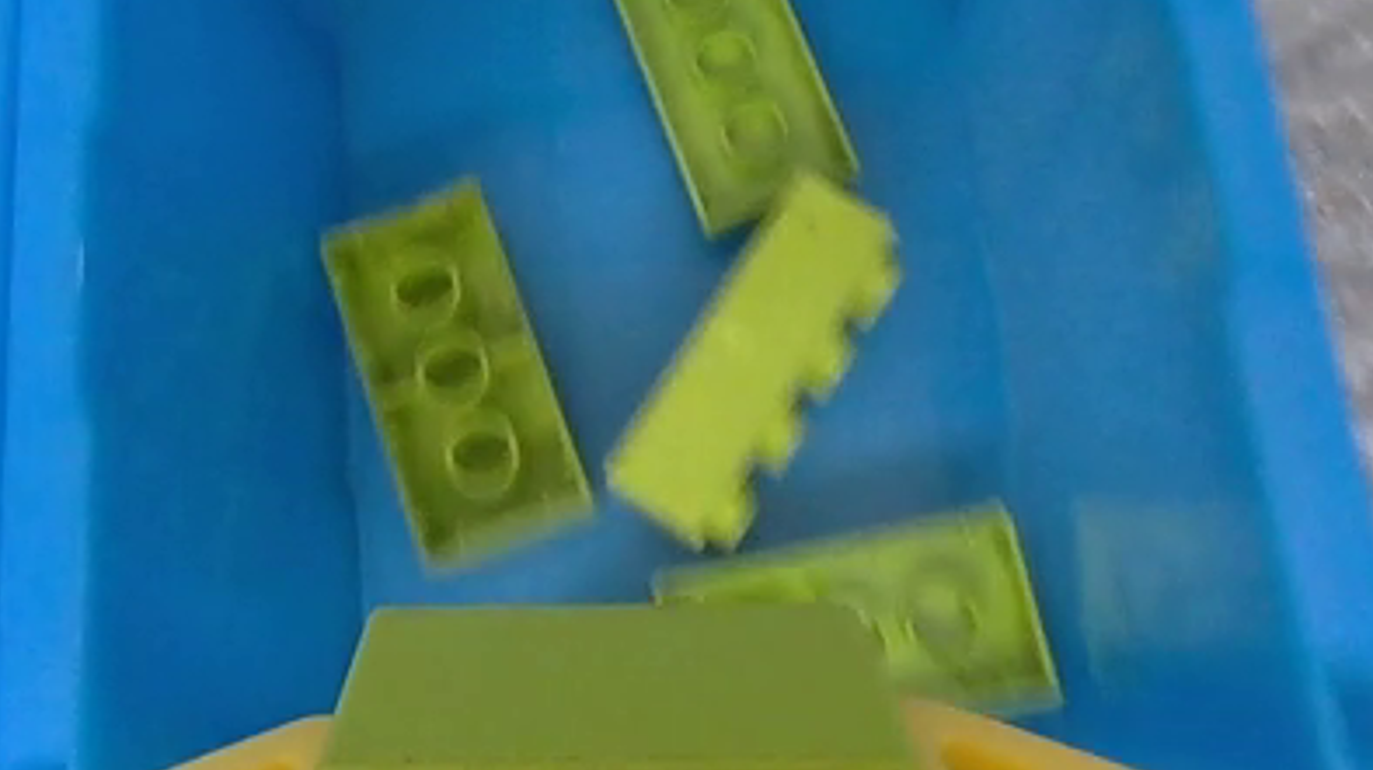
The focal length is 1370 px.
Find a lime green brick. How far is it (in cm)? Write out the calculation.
Position in the image: (472, 426)
Endpoints: (394, 214), (513, 542)
Apparent size = √((513 − 394)² + (542 − 214)²) = 349 px
Actual size ≈ 6.4 cm
Distance from the camera = focal length × actual size ÷ apparent size = 1370 × 6.4 ÷ 349 = 25.1 cm
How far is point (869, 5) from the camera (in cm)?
27.8
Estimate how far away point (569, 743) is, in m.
0.069
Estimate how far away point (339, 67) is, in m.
0.285
